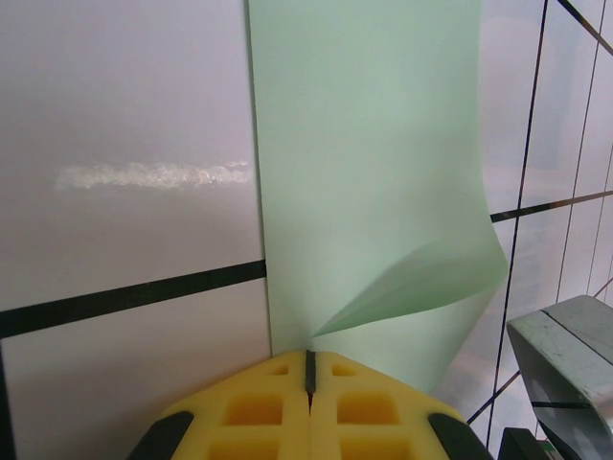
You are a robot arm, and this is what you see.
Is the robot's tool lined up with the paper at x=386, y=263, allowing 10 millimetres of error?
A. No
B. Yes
A
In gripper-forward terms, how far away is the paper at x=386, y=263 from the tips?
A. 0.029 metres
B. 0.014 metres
A
